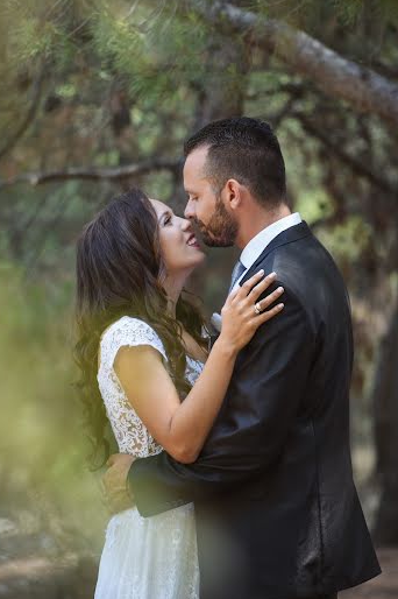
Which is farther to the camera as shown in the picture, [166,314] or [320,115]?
[320,115]

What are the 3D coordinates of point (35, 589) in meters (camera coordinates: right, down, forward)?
(-0.72, 1.28, 8.92)

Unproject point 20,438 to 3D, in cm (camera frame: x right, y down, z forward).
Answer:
(-91, 71, 1024)

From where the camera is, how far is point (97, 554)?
32.4 feet

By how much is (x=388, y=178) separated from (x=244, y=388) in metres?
12.3

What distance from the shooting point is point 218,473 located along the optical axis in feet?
16.2

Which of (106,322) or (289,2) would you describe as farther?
(289,2)

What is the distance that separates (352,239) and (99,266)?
41.8 feet

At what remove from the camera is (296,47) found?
30.0 feet

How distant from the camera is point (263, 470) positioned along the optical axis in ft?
16.4

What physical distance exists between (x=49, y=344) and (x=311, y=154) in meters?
6.23

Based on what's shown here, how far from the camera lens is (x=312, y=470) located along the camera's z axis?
5050 millimetres

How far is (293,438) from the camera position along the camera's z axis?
5.03m

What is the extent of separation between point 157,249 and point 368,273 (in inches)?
469

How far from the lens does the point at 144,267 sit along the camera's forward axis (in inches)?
225

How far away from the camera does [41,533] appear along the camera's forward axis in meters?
9.87

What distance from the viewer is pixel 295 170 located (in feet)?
57.8

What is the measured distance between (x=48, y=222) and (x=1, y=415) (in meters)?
6.94

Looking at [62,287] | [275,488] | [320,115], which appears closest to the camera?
[275,488]

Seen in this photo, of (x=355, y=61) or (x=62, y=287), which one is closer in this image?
(x=355, y=61)

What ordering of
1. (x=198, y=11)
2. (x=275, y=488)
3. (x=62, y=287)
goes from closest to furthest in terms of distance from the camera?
(x=275, y=488)
(x=198, y=11)
(x=62, y=287)

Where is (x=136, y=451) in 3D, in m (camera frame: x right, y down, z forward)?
(-0.17, 0.42, 5.60)

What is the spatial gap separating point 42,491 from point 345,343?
17.2ft
